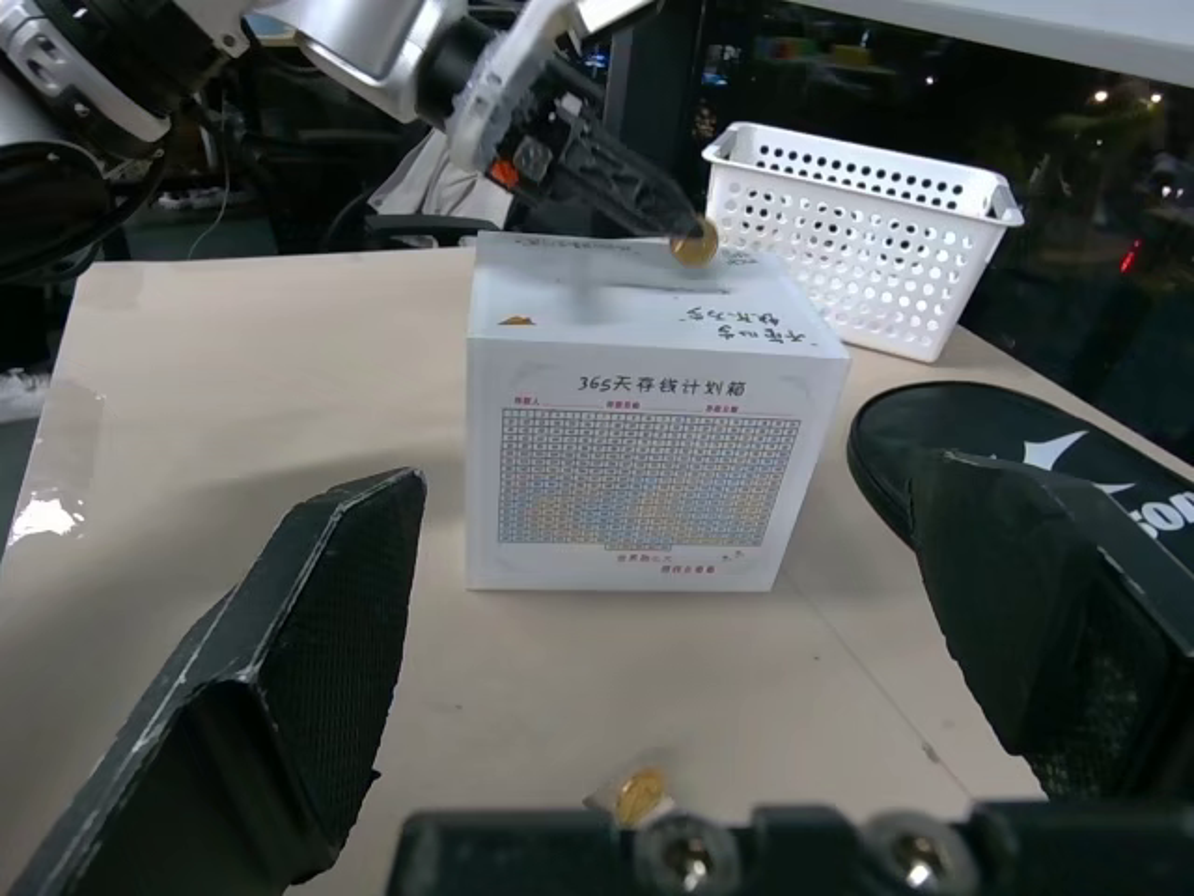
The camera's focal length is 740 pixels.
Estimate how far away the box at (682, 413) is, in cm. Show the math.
True size ≈ 16.1 cm
Edges: (465, 411), (832, 416)
Apparent size = √((832 − 465)² + (416 − 411)²) = 367 px
Distance = focal length × true size / apparent size = 740 × 16.1 / 367 = 32.5 cm
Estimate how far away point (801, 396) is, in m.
0.320
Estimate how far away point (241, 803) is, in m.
0.061
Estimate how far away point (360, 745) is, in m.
0.076
